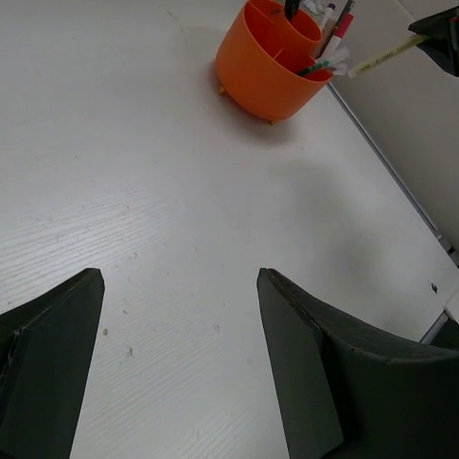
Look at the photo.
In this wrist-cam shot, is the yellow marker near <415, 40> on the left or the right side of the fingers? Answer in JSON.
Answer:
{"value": "right"}
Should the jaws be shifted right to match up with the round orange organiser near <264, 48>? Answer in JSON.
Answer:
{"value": true}
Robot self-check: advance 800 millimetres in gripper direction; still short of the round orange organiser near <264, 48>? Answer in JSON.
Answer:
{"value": false}
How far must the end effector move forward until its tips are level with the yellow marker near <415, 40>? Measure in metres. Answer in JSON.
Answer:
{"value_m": 0.342}
